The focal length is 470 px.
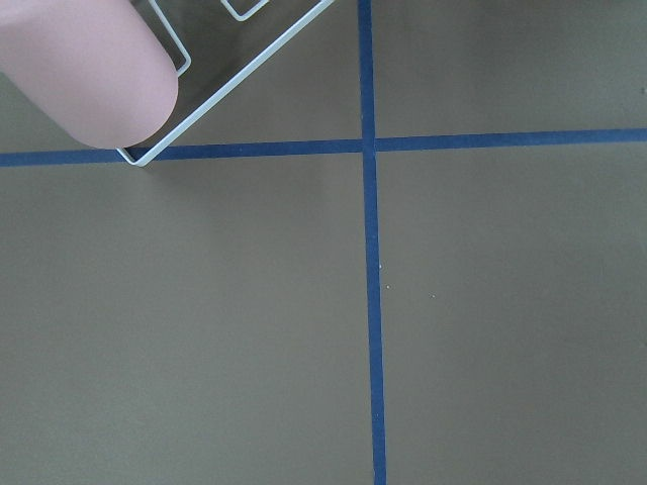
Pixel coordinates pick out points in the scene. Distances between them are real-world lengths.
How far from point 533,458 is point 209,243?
296mm

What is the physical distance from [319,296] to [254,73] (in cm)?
17.1

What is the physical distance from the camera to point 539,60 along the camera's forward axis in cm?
34.3

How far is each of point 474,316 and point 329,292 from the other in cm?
11.1

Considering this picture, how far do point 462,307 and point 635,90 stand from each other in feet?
0.669

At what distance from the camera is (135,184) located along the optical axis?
347mm

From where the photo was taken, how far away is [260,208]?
0.349 m

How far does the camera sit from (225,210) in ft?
1.144

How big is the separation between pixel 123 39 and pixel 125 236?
159mm

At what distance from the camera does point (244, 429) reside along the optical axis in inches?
14.08

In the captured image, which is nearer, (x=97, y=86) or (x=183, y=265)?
(x=97, y=86)

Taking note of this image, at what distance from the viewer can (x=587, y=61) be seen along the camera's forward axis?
34.3cm

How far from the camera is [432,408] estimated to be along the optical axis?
35.7cm

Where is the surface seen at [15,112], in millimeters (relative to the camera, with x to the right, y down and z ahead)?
(-227, -98, 344)

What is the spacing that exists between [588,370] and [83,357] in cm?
38.2

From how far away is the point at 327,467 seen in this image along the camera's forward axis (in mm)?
359

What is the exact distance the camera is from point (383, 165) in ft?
1.138

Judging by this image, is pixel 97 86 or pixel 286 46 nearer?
pixel 97 86

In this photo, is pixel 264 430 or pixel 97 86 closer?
pixel 97 86

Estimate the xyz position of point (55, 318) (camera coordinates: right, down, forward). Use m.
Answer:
(-0.202, 0.055, 0.353)

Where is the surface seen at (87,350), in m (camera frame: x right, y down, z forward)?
(-0.178, 0.079, 0.354)
